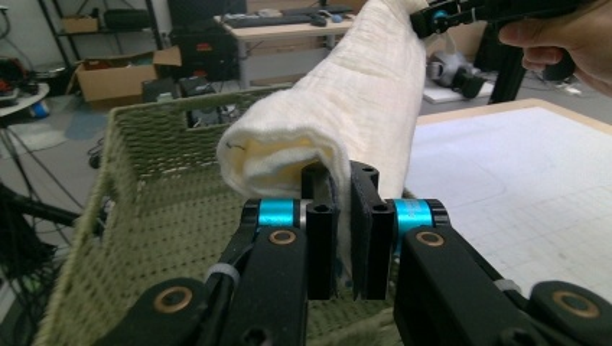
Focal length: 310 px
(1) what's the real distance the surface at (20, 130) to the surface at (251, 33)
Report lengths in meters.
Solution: About 1.72 m
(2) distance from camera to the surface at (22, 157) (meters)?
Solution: About 1.81 m
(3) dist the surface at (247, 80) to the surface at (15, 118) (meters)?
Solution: About 1.68 m
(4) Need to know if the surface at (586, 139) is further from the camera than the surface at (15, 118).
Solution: No
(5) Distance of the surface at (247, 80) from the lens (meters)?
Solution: About 1.93 m
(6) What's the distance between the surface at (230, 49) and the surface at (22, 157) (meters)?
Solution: About 1.61 m
